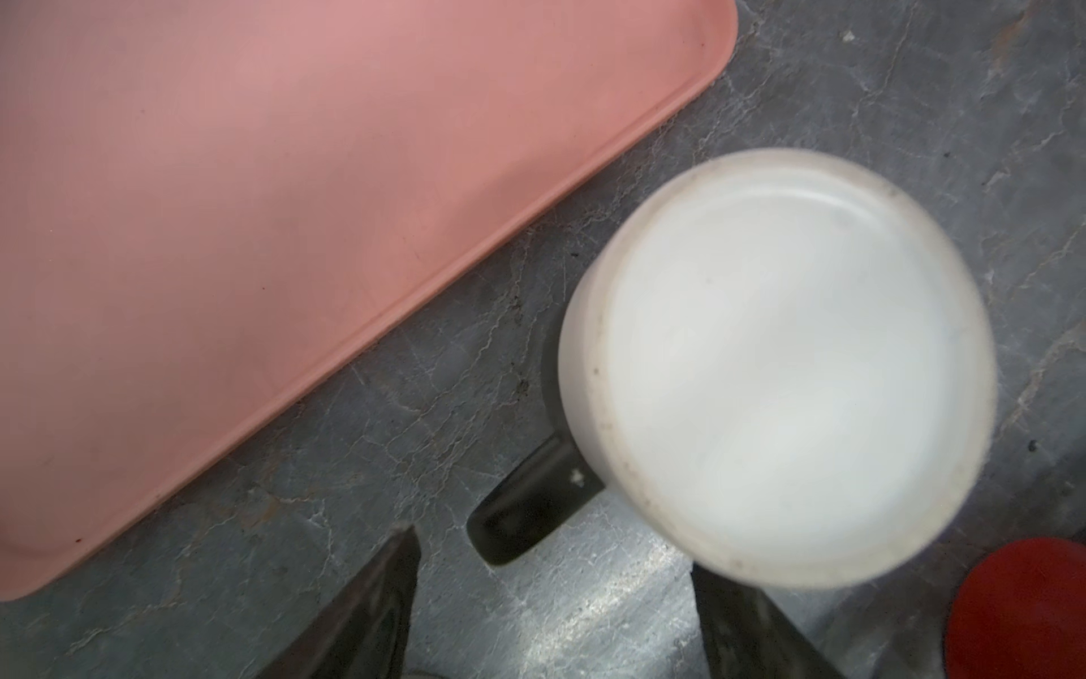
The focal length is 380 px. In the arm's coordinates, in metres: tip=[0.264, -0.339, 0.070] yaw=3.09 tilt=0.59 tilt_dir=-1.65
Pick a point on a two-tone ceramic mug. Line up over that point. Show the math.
Two-tone ceramic mug: pixel (775, 371)
Going straight down, the gripper lands at: (549, 486)
Gap right in the picture ≈ 0.037 m
Gap up in the picture ≈ 0.041 m
Picture right, in the arm's axes = (cos(yaw), sin(yaw)) = (cos(3.09), sin(3.09)) = (-0.999, 0.052)
Picture up, in the arm's axes = (-sin(yaw), cos(yaw)) = (-0.052, -0.999)
Move = gap right × picture right + gap up × picture up = 0.037 × (-0.999, 0.052) + 0.041 × (-0.052, -0.999) = (-0.039, -0.039) m
Goal = tip + move = (0.264, -0.339) + (-0.039, -0.039) = (0.225, -0.378) m
Distance to move = √((-0.039)² + (-0.039)²) = 0.055 m
Lined up to begin with (within 0.02 m)? 0.055 ≥ 0.02, so no
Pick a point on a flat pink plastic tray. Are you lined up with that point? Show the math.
Flat pink plastic tray: pixel (294, 205)
Going straight down, the gripper lands at: (549, 486)
Gap right in the picture ≈ -0.111 m
Gap up in the picture ≈ 0.112 m
Picture right, in the arm's axes = (cos(yaw), sin(yaw)) = (cos(3.09), sin(3.09)) = (-0.999, 0.052)
Picture up, in the arm's axes = (-sin(yaw), cos(yaw)) = (-0.052, -0.999)
Move = gap right × picture right + gap up × picture up = -0.111 × (-0.999, 0.052) + 0.112 × (-0.052, -0.999) = (0.105, -0.118) m
Goal = tip + move = (0.264, -0.339) + (0.105, -0.118) = (0.369, -0.457) m
Distance to move = √(0.105² + (-0.118)²) = 0.158 m
Lined up (within 0.02 m)? 0.158 ≥ 0.02, so no
